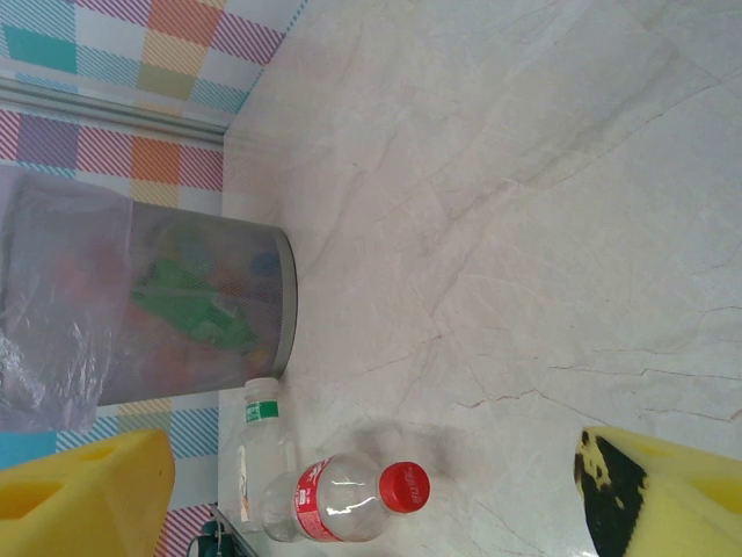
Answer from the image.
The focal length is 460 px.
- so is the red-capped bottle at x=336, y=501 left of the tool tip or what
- yes
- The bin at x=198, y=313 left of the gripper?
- yes
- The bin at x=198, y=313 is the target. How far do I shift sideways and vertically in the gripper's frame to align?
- 0.179 metres left, 0.171 metres down
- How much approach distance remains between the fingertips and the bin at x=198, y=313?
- approx. 0.346 metres
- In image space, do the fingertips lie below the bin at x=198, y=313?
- yes
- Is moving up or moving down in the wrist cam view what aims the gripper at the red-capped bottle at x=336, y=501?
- down
